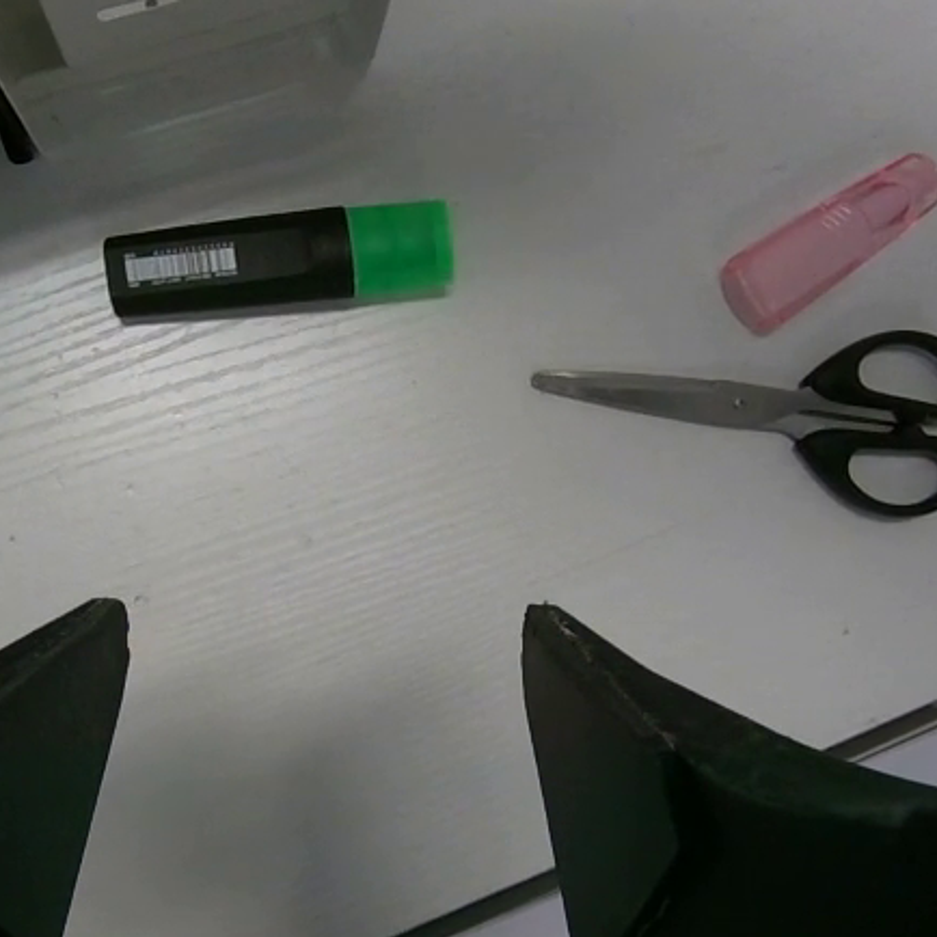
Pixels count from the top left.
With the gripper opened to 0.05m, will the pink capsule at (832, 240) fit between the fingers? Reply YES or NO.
YES.
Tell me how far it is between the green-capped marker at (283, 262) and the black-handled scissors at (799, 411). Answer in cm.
Approx. 18.1cm.
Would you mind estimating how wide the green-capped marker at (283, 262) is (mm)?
Approx. 26mm.
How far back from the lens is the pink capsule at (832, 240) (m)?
Approx. 0.278m.
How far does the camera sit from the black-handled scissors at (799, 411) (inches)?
Approx. 11.3in.
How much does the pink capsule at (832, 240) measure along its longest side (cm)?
Approx. 8.8cm.
